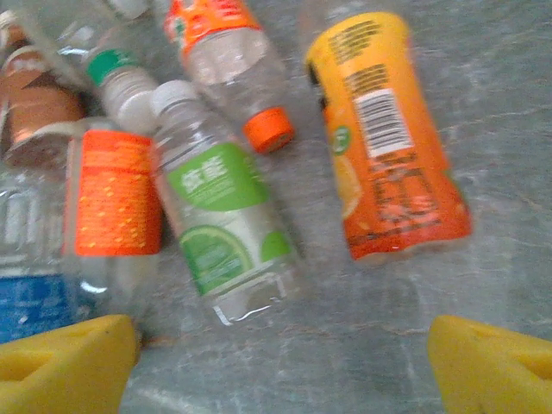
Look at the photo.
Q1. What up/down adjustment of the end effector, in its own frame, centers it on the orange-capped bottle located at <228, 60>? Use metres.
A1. Move the gripper 0.061 metres up.

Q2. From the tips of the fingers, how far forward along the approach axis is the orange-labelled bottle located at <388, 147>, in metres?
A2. I'd say 0.088 metres.

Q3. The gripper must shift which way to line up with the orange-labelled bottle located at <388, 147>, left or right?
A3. Right for the orange-labelled bottle located at <388, 147>.

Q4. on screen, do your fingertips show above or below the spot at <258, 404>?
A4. In the frame, the fingertips are above the spot at <258, 404>.

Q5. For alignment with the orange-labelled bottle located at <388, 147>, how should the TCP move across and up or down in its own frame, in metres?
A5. Move 0.052 metres right and 0.027 metres up.

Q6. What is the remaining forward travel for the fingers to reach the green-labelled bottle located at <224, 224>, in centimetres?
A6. Estimated 8.7 centimetres.

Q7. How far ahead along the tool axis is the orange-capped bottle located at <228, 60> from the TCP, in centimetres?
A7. 15.6 centimetres from the fingertips.

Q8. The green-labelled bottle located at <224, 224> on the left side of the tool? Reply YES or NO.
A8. YES

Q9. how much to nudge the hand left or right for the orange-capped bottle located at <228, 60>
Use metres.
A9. Around 0.032 metres left.

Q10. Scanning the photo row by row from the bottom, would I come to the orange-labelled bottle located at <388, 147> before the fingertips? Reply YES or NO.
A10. NO.

